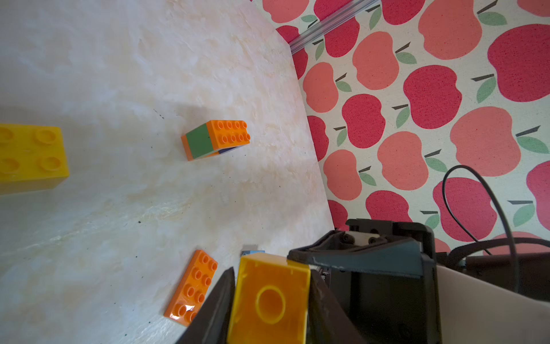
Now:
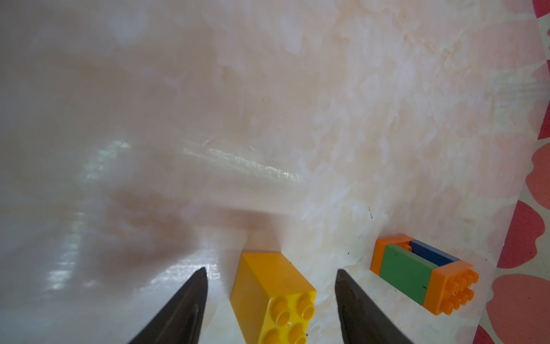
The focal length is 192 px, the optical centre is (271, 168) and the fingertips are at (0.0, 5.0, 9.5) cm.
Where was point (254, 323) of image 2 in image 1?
out of view
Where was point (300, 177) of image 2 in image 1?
[33, 75]
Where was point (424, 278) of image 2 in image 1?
[206, 131]
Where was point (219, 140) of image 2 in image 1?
out of view
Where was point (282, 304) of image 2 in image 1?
[7, 134]
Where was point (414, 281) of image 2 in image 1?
[204, 139]
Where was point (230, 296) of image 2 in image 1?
out of view
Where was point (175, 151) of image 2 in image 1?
out of view
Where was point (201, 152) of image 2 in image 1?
out of view
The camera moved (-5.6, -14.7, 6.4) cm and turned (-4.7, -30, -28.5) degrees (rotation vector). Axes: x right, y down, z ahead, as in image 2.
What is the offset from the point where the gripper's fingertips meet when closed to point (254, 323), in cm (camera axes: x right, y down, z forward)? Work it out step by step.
In image 1: out of view, so can't triangulate
Depth ≈ 10.1 cm
Right of the camera ≈ -0.9 cm
Down from the camera ≈ 7.6 cm
Offset = (right, down, depth) - fingertips = (-0.9, 7.6, 10.1) - (0.0, 5.0, 9.5) = (-0.9, 2.6, 0.6) cm
Between the fingers? no
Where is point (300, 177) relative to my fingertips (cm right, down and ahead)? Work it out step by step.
In image 1: (33, 75)
Lens distortion: small
Corrected for the turn = (33, 75) rotated by (4.7, 30, 28.5) degrees = (239, 30)
Parallax in y = 30 - 177 = -147 px
Pixels from centre = 30 - 168 = -138 px
Depth = (focal length · move down - pixels from centre · move ahead) / parallax = (192 · (-14.7) - (-138) · 6.4) / (-147) = (-2822.4 - (-883.2)) / (-147) = -1939.2 / (-147) = 13.2 cm
Right of the camera = (x - centre x) · depth / focal length = (300 - 271) · 13.2 / 192 = 2.0 cm
Down from the camera = (y - centre y) · depth / focal length = (177 - 168) · 13.2 / 192 = 0.6 cm
Offset = (right, down, depth) - fingertips = (2.0, 0.6, 13.2) - (0.0, 5.0, 9.5) = (2.0, -4.4, 3.7) cm
Between the fingers? no
